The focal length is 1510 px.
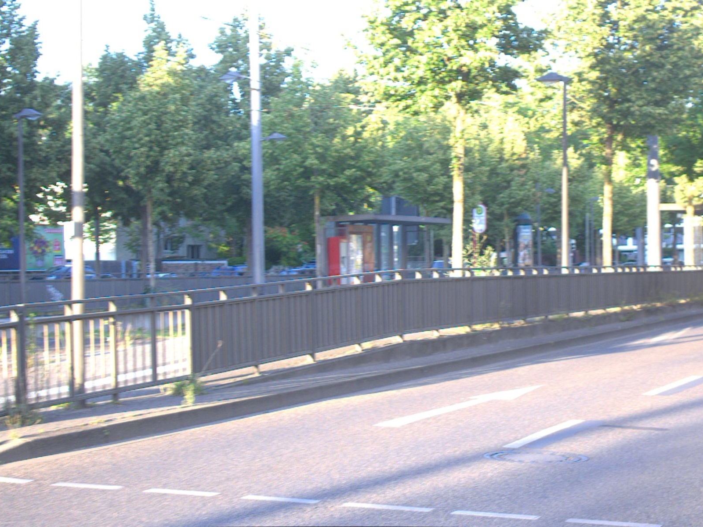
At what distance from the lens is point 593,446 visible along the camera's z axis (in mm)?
12291

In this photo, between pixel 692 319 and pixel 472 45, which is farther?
pixel 692 319

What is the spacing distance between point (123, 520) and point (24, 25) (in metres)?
44.8

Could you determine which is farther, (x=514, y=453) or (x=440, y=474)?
(x=514, y=453)

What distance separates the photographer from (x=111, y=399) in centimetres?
1326

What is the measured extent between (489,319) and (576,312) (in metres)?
4.73

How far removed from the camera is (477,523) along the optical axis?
884 centimetres

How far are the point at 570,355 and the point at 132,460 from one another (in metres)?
13.3

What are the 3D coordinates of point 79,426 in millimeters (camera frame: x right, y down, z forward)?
(-2230, 1323, 12301)

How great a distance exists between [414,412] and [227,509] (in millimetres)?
5857

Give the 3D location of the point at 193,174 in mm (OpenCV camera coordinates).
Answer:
(-3808, -2152, 36337)

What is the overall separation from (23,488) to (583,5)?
24614mm

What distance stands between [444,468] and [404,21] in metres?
13.7

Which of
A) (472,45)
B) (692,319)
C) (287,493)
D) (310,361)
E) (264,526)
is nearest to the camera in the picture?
(264,526)

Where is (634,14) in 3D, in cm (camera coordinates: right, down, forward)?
(603, -526, 3217)

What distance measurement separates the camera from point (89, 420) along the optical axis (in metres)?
12.7

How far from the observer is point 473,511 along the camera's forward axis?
30.4ft

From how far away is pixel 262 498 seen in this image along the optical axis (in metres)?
9.77

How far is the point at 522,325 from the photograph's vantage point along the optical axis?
25.5 m

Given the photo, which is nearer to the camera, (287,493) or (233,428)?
(287,493)

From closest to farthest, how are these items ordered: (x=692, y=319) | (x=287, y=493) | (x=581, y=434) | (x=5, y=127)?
(x=287, y=493) → (x=581, y=434) → (x=692, y=319) → (x=5, y=127)

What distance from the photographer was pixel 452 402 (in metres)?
16.0

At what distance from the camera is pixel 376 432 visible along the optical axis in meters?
13.1
